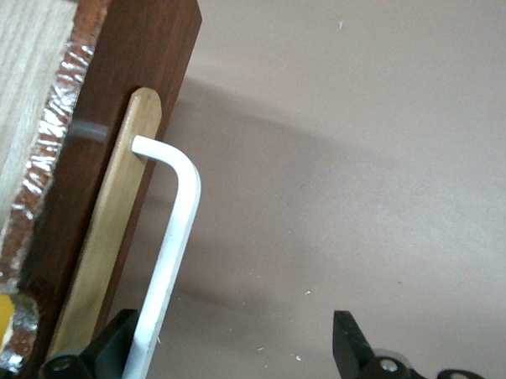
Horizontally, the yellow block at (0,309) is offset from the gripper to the left.
